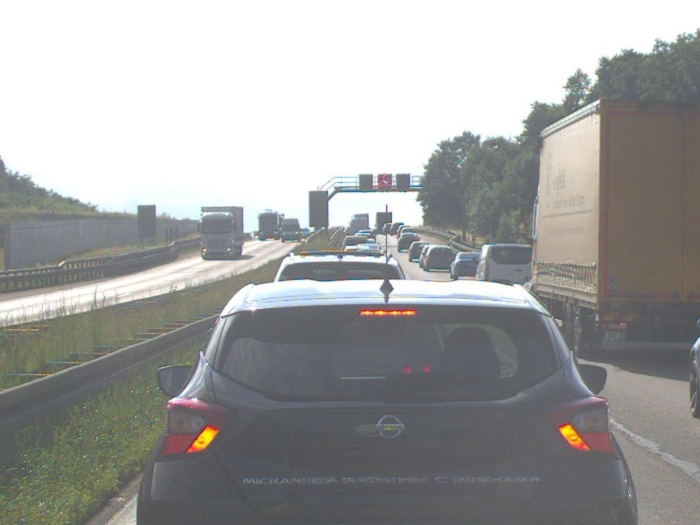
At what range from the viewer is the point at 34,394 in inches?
590

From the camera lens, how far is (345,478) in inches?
295

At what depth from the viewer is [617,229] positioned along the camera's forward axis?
33.6 m

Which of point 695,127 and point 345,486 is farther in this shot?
point 695,127

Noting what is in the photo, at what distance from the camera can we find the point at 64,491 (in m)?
13.6

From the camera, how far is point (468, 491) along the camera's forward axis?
297 inches

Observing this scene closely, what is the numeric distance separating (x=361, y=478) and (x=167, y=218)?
1.08 m

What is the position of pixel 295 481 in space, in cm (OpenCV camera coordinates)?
(-19, 73, 762)

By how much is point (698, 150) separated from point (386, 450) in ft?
87.3

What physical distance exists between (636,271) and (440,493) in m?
26.2

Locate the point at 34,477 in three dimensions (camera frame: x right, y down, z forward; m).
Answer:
(-1.88, 1.28, 13.58)

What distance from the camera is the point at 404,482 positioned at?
758 centimetres

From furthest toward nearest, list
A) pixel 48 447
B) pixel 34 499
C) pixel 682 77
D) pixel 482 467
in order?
pixel 682 77 > pixel 48 447 > pixel 34 499 > pixel 482 467

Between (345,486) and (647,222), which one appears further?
(647,222)

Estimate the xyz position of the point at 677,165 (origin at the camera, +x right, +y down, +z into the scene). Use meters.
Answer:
(4.86, -1.44, 33.45)

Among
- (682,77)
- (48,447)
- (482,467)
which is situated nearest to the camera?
(482,467)

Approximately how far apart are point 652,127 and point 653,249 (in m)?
1.80

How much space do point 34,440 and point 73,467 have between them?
0.61 metres

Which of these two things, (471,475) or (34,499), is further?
(34,499)

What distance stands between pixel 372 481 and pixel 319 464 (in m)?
0.44

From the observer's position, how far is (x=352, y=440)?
7.20 metres

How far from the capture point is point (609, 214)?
34513 mm

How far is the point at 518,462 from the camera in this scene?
762 cm
